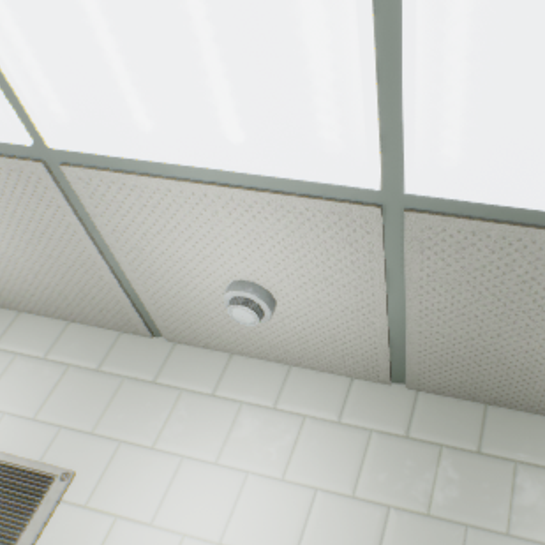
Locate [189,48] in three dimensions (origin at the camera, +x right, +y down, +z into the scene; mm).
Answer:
(-161, -465, 1285)

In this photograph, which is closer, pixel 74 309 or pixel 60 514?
pixel 60 514

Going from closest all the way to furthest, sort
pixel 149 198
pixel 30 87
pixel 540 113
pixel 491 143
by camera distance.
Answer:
pixel 540 113
pixel 491 143
pixel 30 87
pixel 149 198

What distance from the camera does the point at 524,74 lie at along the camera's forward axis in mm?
1024

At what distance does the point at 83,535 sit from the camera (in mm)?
1904

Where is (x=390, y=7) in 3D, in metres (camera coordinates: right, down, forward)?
(0.22, -0.48, 1.06)

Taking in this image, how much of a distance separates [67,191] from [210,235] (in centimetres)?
46

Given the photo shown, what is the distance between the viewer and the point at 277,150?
55.1 inches

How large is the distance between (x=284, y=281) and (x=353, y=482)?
711mm

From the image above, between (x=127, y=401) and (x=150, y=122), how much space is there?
3.78 feet

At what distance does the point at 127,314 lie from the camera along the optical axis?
232 cm

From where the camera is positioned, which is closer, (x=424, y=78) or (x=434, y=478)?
(x=424, y=78)

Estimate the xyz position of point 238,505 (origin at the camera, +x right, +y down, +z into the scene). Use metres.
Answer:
(-0.10, 0.78, 1.85)

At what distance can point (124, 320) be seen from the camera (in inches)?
93.3

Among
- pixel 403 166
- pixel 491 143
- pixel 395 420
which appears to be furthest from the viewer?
pixel 395 420

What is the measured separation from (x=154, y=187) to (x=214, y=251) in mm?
256

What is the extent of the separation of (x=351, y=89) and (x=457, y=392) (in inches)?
46.5

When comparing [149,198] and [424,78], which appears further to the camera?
[149,198]

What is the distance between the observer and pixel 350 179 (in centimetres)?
138

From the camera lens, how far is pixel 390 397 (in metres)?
2.00

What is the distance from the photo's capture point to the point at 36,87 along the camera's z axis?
155 centimetres

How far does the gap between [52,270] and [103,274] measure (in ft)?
0.78

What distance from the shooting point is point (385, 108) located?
47.7 inches
